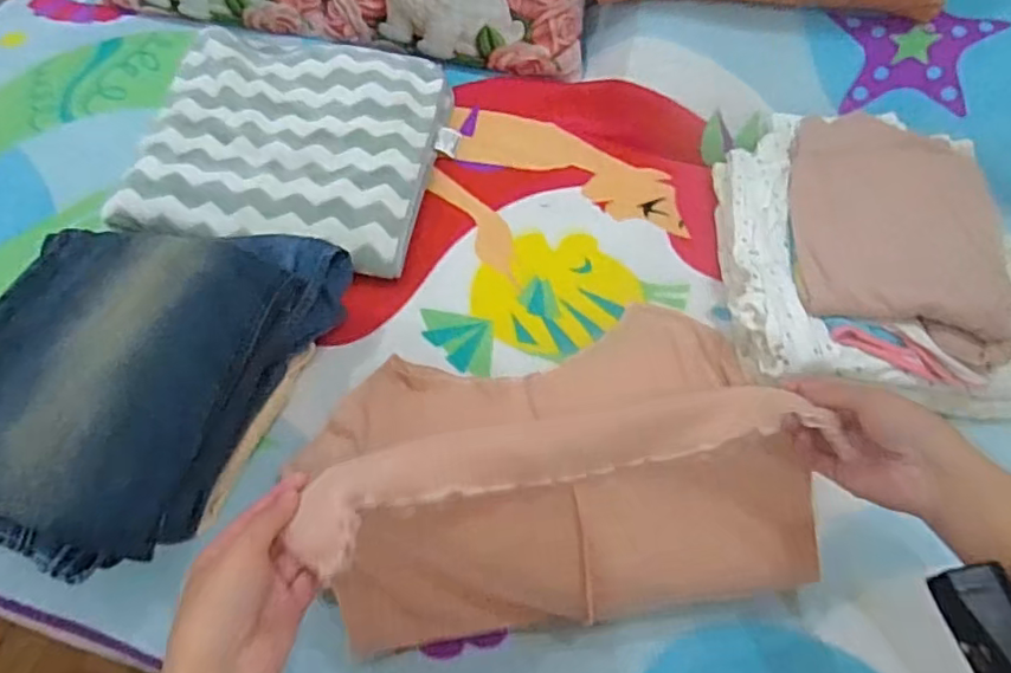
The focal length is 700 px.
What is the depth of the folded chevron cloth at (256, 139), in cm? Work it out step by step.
Edges: (155, 119), (430, 174)
True span ~ 34.3 cm
Apparent span = sqrt((430 - 155)**2 + (174 - 119)**2) = 280 px
Distance from the camera = focal length * true span / apparent span = 700 * 34.3 / 280 = 85.7 cm
